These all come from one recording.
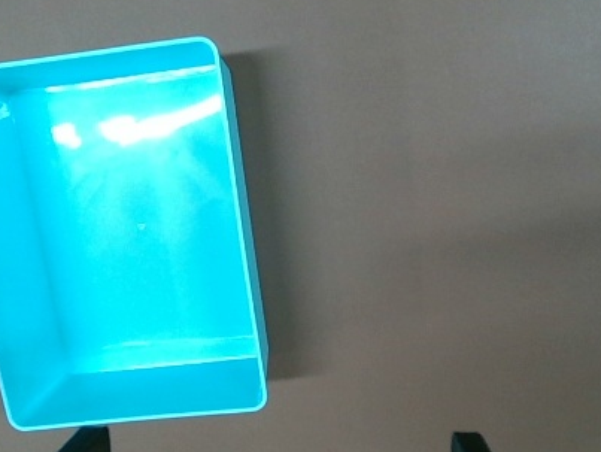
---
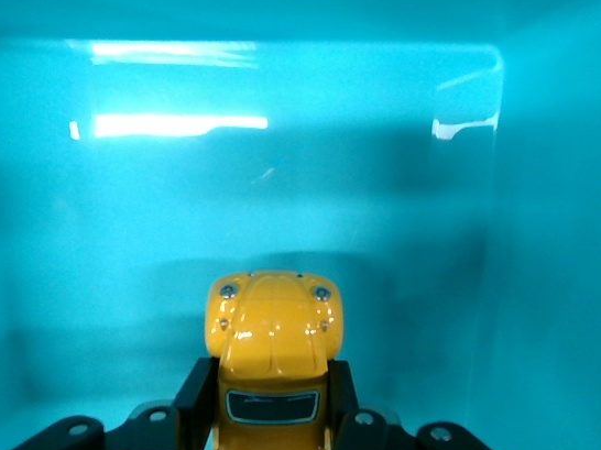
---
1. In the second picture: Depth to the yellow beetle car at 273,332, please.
The yellow beetle car at 273,332 sits about 133 mm away.
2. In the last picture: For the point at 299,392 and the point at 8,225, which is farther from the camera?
The point at 8,225 is the more distant one.
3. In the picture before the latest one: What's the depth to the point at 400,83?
Estimated at 553 mm.
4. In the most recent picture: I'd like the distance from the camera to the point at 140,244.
It's roughly 194 mm from the lens.
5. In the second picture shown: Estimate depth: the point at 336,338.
About 140 mm from the camera.
